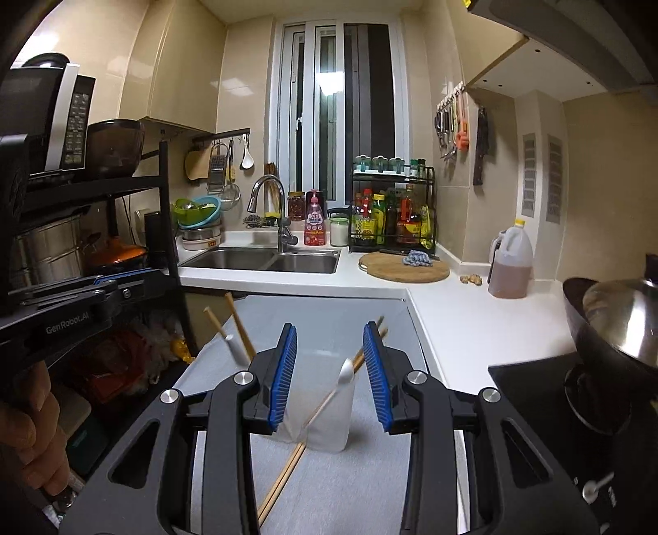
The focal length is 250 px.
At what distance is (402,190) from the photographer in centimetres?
115.6

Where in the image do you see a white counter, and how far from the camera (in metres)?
[465,317], 0.566 metres

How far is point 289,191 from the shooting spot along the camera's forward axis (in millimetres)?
1288

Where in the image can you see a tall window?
(341, 111)

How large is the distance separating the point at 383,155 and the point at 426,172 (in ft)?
0.879

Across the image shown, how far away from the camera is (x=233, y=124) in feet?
3.873

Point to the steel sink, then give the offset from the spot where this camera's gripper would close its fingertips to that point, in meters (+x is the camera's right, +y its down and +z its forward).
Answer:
(263,259), offset (-0.296, -0.079, 0.998)

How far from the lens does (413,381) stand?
0.075 m

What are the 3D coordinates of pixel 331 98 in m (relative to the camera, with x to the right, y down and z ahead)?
(0.019, -0.957, 1.187)

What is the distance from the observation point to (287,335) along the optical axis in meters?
0.108

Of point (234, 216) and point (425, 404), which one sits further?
point (234, 216)

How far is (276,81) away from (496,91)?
3.857 ft

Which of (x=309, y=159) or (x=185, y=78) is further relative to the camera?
(x=309, y=159)

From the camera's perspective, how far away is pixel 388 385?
0.076 m

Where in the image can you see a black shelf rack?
(95, 189)

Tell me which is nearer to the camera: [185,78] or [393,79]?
[185,78]

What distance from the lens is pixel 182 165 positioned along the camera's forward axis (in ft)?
4.009

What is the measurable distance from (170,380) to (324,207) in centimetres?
110.3

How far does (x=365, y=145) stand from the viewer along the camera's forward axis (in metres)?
1.247

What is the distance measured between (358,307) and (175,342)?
2.489ft

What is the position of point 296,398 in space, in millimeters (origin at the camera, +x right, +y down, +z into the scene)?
(-38, 156, 275)
